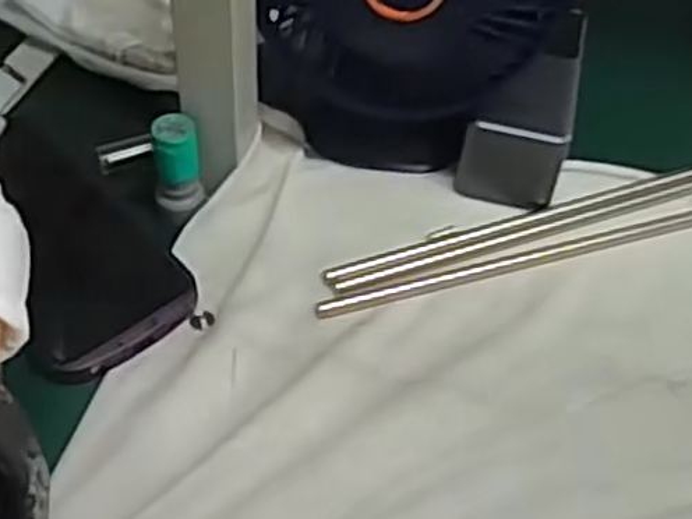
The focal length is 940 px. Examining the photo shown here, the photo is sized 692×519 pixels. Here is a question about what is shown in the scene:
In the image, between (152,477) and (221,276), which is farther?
(221,276)

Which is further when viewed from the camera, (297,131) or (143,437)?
(297,131)

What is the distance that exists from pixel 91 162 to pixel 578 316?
0.26 m

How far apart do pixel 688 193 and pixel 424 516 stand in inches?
9.78

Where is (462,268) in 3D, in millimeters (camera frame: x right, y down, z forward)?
(58, 4, 463)

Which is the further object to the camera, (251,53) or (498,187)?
(498,187)

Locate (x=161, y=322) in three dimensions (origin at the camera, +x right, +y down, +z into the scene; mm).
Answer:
(-84, 29, 426)

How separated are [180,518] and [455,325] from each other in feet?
0.51

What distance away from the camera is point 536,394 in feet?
1.38

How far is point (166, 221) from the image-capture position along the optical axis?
47.5 centimetres

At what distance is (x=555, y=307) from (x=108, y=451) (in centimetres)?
21.8

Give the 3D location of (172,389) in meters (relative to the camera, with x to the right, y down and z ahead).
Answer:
(-0.076, 0.057, 0.408)

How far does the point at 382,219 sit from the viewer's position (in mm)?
488

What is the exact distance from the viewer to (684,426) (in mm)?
419

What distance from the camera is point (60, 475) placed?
374mm

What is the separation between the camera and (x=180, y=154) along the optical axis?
44.4 centimetres

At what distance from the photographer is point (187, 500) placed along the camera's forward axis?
0.37 m

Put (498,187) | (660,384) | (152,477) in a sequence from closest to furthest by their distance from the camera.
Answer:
1. (152,477)
2. (660,384)
3. (498,187)

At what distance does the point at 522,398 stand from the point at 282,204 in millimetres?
158

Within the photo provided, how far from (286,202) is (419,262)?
76 mm

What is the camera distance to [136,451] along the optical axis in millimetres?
386

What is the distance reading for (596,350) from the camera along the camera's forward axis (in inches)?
17.34

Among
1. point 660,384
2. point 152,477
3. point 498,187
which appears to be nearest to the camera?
point 152,477
